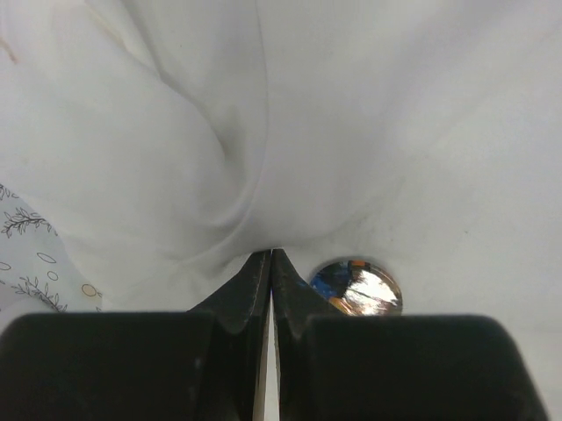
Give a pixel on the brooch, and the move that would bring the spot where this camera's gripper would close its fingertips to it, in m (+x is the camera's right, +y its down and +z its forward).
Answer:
(356,288), offset (0.039, 0.016, 0.010)

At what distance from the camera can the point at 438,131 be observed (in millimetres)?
133

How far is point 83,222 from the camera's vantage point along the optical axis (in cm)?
17.3

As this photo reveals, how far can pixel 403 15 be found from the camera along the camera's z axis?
121mm

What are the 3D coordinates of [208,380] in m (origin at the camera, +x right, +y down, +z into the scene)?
(-0.006, 0.015, 0.032)

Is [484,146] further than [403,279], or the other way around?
[403,279]

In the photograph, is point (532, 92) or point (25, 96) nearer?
point (532, 92)

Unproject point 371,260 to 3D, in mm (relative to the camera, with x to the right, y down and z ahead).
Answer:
(45, 22, 158)

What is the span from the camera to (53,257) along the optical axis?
188mm

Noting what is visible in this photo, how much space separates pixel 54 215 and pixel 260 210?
11.0 centimetres

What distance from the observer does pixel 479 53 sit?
0.122 meters

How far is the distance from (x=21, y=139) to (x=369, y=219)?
0.554 feet

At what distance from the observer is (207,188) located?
15.5 centimetres

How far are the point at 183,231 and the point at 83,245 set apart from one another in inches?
2.22

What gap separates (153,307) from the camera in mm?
185

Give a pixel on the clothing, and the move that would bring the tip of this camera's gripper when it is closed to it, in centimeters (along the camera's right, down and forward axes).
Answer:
(350, 132), offset (3.2, -5.1, -1.1)

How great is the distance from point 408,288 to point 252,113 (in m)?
0.107

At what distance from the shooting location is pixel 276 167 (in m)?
0.146

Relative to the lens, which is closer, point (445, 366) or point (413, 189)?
point (445, 366)
